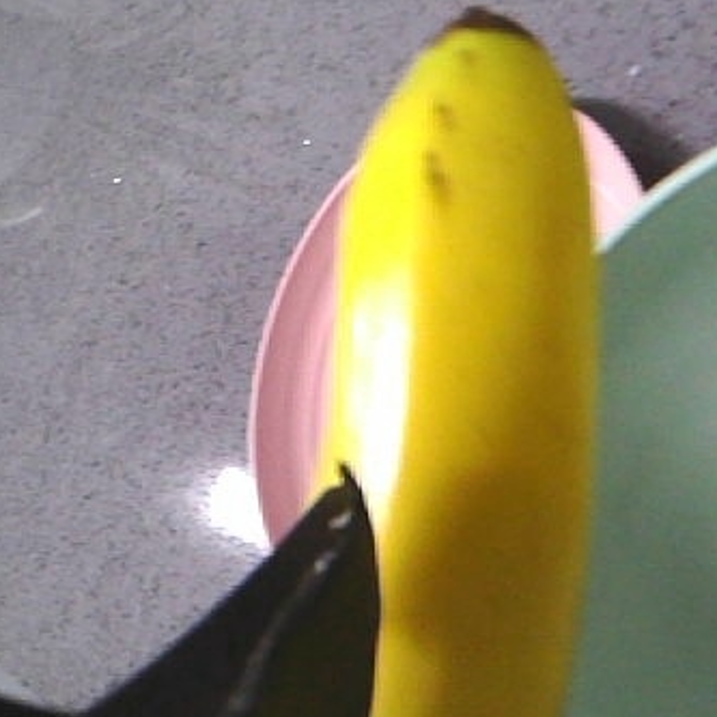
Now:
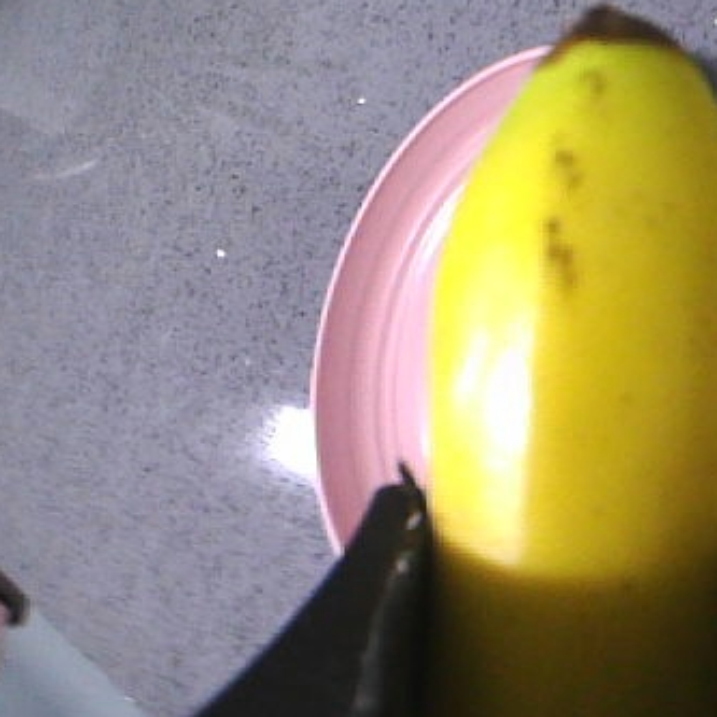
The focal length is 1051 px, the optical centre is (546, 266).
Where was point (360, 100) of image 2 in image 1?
[306, 141]
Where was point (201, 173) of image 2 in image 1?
[149, 210]
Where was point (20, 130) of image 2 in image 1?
out of view
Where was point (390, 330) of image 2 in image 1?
[328, 354]
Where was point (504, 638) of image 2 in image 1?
moved
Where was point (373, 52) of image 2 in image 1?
[319, 98]
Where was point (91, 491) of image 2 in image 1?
[29, 520]
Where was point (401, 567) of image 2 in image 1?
on the gripper
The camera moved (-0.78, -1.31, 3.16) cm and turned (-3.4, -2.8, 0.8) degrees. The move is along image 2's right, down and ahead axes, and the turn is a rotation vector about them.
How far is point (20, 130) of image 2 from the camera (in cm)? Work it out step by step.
Match in image 1: out of view, so can't triangulate
Depth by eye ≈ 78.0 cm
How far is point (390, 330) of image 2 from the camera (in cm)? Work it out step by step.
Match in image 1: (328, 354)
Lens distortion: small
Without the rotation = (328, 354) rotated by (3.4, 2.8, -0.8) degrees = (383, 294)
Disparity in y = 294 - 330 = -36 px
Pixels from centre = 294 - 266 = 28 px
Depth = (focal length * move down - pixels from centre * move ahead) / disparity = (1051 * (-1.31) - 28 * 3.16) / (-36) = (-1376.81 - 88.48) / (-36) = -1465.29 / (-36) = 40.7 cm
